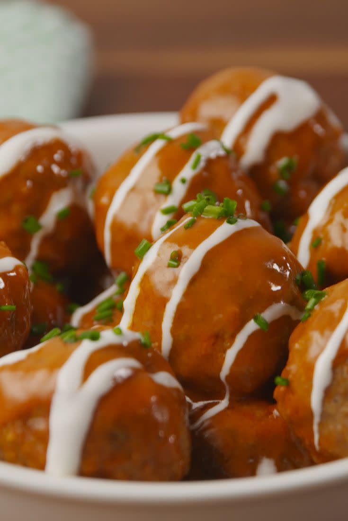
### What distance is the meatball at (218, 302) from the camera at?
24.3 cm

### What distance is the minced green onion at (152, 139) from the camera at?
28.5 cm

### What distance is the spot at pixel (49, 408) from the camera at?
22.5 cm

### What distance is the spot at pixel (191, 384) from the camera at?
25.0 cm

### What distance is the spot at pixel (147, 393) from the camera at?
22.8 cm

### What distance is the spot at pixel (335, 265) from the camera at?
26.1 cm

